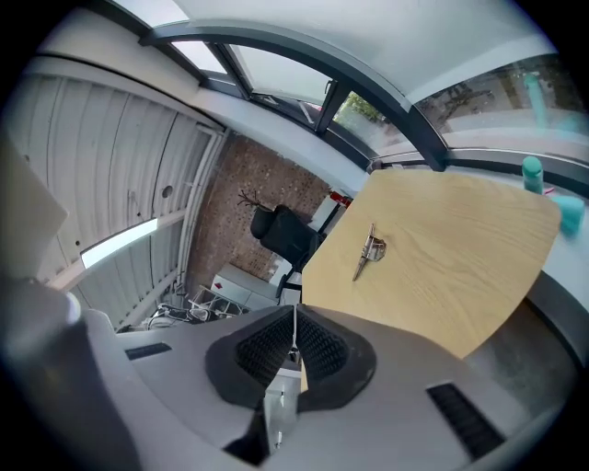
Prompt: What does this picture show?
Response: A wide-angle view from a gripper-mounted camera shows a light wooden table with a small metallic object on it, in a room with large windows, a dark chair and a brownish floor.

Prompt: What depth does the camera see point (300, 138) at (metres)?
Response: About 1.27 m.

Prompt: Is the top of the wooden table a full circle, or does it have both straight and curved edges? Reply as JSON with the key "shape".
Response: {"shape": "straight and curved edges"}

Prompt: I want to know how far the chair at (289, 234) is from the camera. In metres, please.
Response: About 1.23 m.

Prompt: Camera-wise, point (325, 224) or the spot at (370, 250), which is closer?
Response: The spot at (370, 250).

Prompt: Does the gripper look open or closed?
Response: The gripper looks closed.

